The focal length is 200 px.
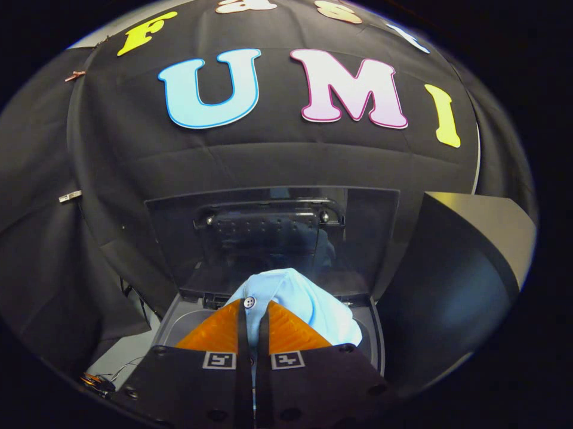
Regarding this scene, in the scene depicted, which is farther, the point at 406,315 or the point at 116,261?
the point at 116,261

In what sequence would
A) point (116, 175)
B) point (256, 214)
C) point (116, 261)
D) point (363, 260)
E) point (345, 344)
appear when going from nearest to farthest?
point (345, 344) < point (256, 214) < point (363, 260) < point (116, 175) < point (116, 261)

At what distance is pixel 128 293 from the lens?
701 millimetres

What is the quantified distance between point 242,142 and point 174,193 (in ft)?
0.95

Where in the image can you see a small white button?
(249,302)

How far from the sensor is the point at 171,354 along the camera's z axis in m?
0.05

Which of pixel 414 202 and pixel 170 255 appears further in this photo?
pixel 414 202

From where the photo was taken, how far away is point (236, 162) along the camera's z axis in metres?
0.53

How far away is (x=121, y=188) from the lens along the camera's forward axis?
20.82 inches

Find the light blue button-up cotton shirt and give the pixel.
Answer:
(307,298)

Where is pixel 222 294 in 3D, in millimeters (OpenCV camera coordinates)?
(-107, 161, 300)

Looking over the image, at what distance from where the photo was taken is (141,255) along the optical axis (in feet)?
2.17

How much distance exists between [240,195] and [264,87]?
1.454 ft

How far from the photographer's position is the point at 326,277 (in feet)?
0.93

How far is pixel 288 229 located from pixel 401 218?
1.876ft

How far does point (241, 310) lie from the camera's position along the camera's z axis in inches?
4.38

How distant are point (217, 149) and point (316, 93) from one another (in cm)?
34.8

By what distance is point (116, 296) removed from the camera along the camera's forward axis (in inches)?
24.13

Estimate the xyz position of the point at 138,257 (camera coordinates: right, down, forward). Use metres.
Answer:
(-0.645, 0.213, 0.660)

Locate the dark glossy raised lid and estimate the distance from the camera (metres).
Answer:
(274, 238), 0.248 metres
